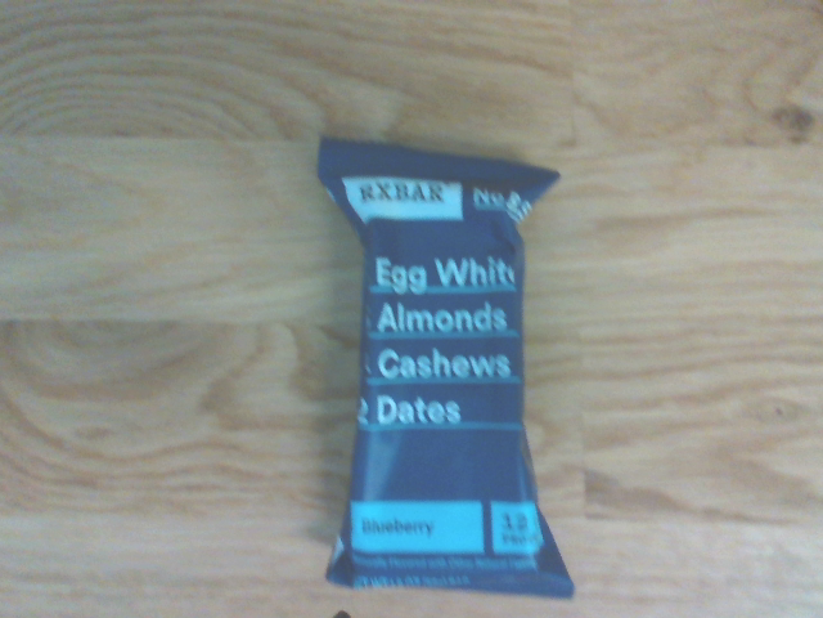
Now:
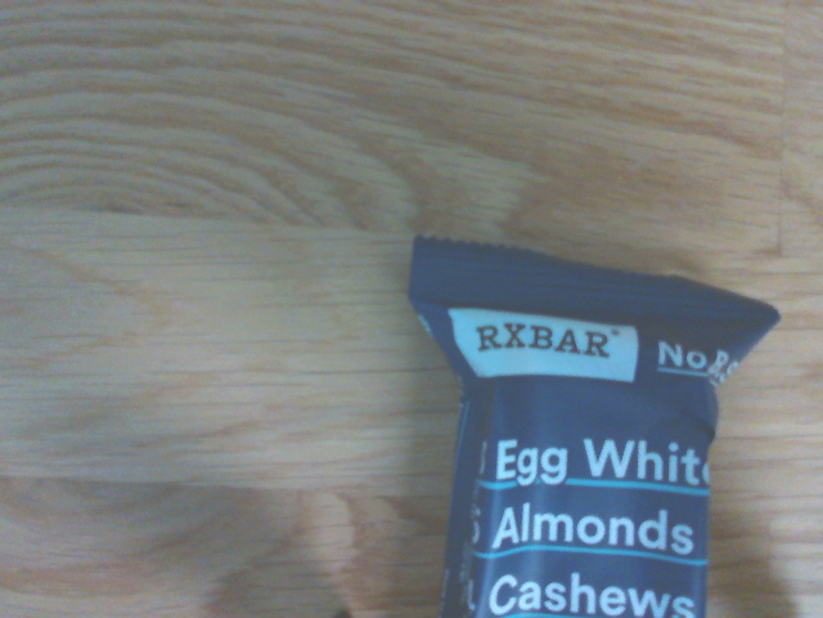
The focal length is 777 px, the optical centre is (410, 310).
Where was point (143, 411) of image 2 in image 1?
[148, 272]
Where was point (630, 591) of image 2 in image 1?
[470, 357]
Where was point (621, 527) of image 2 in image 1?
[463, 317]
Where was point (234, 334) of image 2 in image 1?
[206, 217]
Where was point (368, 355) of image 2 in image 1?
[299, 227]
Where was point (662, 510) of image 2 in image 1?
[486, 302]
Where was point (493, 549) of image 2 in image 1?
[379, 331]
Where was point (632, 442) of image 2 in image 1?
[465, 259]
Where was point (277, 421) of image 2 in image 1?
[239, 274]
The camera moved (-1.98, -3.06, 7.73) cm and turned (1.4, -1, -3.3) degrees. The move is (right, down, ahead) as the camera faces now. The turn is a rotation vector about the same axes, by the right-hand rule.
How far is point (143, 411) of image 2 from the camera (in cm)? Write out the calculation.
Match in image 1: (148, 272)
Lens distortion: small
Corrected for the turn = (148, 272) rotated by (-1.4, 1, 3.3) degrees = (165, 277)
Parallax in y = 277 − 411 = -134 px
Pixels from centre = 277 − 310 = -33 px
Depth = (focal length × move down − pixels from centre × move ahead) / parallax = (777 × (-3.06) − (-33) × 7.73) / (-134) = (-2377.62 − (-255.09)) / (-134) = -2122.53 / (-134) = 15.8 cm
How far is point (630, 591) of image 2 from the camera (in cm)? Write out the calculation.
Match in image 1: (470, 357)
Lens distortion: small
Corrected for the turn = (470, 357) rotated by (-1.4, 1, 3.3) degrees = (480, 380)
Parallax in y = 380 − 591 = -211 px
Pixels from centre = 380 − 310 = 70 px
Depth = (focal length × move down − pixels from centre × move ahead) / parallax = (777 × (-3.06) − 70 × 7.73) / (-211) = (-2377.62 − 541.1) / (-211) = -2918.72 / (-211) = 13.8 cm
